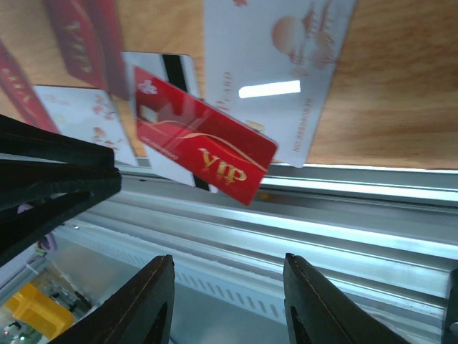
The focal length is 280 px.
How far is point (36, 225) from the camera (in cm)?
13.1
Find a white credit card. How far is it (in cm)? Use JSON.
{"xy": [175, 69], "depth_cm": 13.4}
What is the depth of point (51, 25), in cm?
15.8
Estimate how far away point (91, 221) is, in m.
0.334
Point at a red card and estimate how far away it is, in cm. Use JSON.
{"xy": [230, 155], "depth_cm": 15.1}
